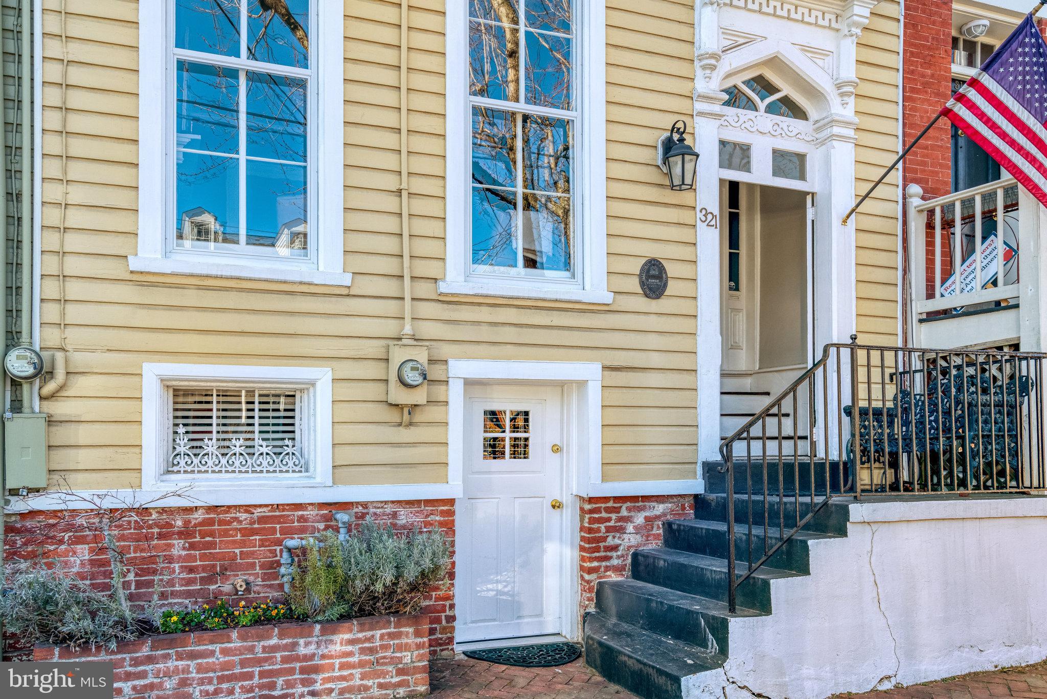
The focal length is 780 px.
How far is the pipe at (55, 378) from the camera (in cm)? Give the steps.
Edge pixels: (56, 350), (50, 397)
Actual span ≈ 27.1 cm
Apparent span = √((56 − 50)² + (397 − 350)²) = 47 px
Distance from the camera = focal length × actual span ÷ apparent span = 780 × 27.1 ÷ 47 = 449.7 cm
